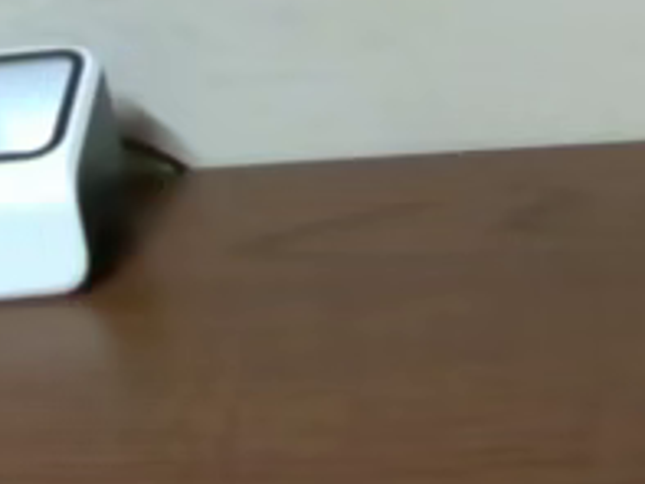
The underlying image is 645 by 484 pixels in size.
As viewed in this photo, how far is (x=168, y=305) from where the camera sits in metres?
0.502

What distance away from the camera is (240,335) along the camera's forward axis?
0.472 metres

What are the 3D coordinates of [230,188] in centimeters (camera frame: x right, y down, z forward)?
(-4.9, -2.9, 61.2)

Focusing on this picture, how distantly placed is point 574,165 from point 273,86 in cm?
17.5

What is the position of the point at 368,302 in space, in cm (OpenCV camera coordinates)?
(2.2, 2.8, 48.0)

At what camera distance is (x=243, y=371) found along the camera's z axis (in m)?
0.444

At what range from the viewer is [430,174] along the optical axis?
59.5cm

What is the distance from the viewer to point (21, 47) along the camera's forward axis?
62.8 cm

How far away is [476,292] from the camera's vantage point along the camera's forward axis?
47.5 centimetres

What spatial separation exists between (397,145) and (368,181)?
36mm

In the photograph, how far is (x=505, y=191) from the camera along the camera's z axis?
56.1 cm

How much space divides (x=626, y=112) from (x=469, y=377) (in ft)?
0.788

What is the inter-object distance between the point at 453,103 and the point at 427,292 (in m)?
0.158

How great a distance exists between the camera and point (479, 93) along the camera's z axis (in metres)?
0.595

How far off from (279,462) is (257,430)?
0.024 m

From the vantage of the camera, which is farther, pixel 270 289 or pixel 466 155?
pixel 466 155

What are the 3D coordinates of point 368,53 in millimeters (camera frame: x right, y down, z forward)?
(27, -103, 595)

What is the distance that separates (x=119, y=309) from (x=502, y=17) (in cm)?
25.3

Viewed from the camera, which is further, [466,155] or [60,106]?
[466,155]

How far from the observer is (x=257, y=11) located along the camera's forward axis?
1.951 ft
